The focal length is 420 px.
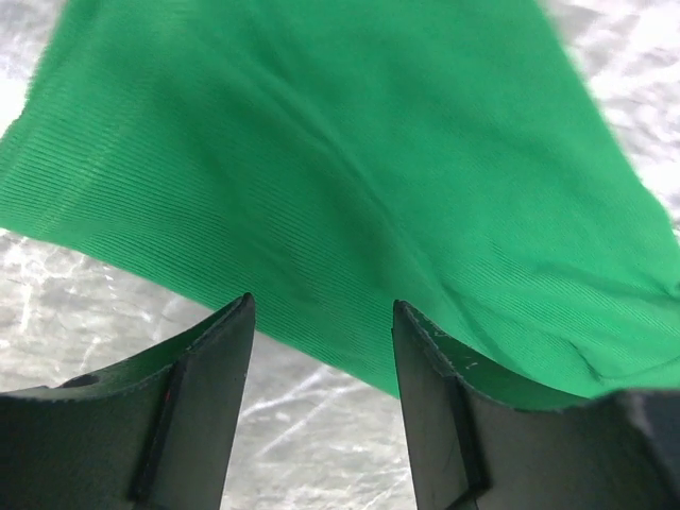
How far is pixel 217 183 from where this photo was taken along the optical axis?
14.7 centimetres

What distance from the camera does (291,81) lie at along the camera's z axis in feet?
0.470

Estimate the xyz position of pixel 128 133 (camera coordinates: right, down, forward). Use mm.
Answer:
(-67, -39, 131)

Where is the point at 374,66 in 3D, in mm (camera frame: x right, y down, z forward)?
(13, -68, 147)

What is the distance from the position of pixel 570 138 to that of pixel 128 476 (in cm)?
19.2

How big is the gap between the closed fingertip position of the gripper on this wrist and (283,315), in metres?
0.040

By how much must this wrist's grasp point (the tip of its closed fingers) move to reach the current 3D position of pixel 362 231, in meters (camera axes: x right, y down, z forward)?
(0.016, -0.029, 0.022)

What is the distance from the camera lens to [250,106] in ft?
0.461

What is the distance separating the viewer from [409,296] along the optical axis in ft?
0.627

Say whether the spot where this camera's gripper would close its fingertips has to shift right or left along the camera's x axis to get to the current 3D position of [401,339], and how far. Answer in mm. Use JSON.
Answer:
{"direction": "right", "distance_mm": 26}

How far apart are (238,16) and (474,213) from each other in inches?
4.82

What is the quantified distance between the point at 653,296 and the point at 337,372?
7.57 inches

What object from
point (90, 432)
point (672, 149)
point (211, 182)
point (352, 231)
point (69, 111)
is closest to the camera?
point (90, 432)

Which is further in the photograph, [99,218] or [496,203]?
[496,203]

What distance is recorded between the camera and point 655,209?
8.26 inches

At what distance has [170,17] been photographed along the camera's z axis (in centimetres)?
12.2

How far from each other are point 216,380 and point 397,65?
12.1 cm

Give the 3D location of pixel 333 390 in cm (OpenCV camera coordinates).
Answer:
(-0.3, 7.0, 21.9)

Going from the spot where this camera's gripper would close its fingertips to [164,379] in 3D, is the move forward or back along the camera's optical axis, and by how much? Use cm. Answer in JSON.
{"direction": "back", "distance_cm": 7.2}

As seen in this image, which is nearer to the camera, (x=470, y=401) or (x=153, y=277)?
(x=470, y=401)

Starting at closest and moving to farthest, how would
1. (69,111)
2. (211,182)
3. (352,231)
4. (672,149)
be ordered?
(69,111), (211,182), (352,231), (672,149)

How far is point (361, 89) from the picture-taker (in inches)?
5.92

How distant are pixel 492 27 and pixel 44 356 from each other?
21.3 cm

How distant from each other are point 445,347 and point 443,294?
10.6cm

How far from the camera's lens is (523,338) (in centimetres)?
23.4

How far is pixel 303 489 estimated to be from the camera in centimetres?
25.3

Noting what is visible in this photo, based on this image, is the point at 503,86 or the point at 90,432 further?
the point at 503,86
